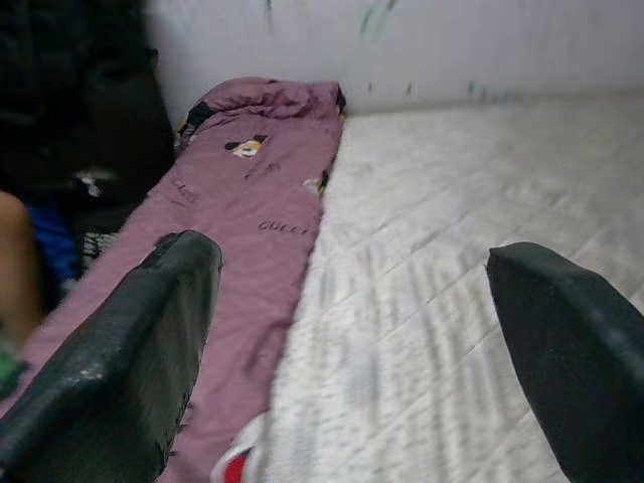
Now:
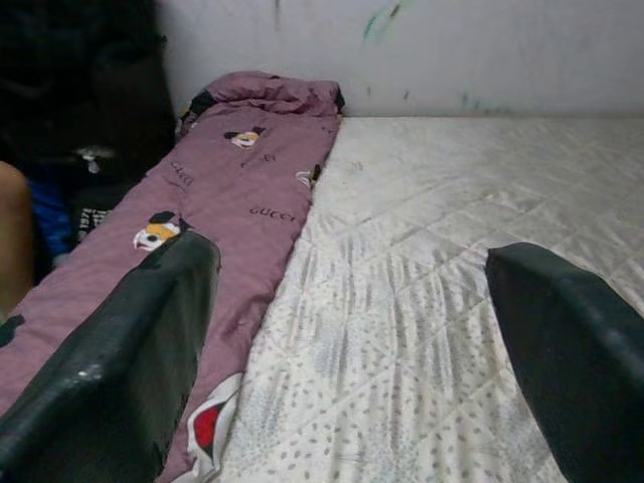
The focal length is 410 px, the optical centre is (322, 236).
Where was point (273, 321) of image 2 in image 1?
[294, 348]
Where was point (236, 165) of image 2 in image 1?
[241, 178]
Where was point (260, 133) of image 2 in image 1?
[261, 141]
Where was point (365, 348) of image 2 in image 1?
[397, 373]
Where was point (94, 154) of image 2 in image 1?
[92, 177]
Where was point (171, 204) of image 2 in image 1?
[176, 225]
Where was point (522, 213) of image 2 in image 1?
[547, 208]
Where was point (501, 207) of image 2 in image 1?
[523, 202]
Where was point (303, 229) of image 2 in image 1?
[316, 243]
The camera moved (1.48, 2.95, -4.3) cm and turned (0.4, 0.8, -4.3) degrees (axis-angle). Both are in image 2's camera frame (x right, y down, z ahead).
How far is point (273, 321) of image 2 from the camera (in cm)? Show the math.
Match in image 1: (294, 348)
Lens distortion: small
With the camera's turn undone = (294, 348) rotated by (-0.4, -0.8, 4.3) degrees = (280, 349)
Parallax in y = 349 − 321 = 28 px
Pixels from centre = 349 − 236 = 113 px
Depth = (focal length × move down − pixels from centre × move ahead) / parallax = (410 × 2.95 − 113 × (-4.3)) / 28 = (1209.5 − (-485.9)) / 28 = 1695.4 / 28 = 60.6 cm
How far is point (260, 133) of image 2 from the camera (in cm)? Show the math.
Match in image 1: (261, 141)
Lens distortion: small
With the camera's turn undone = (261, 141) rotated by (-0.4, -0.8, 4.3) degrees = (262, 139)
Parallax in y = 139 − 133 = 6 px, too small to triangulate
Depth ≈ 117.0 cm
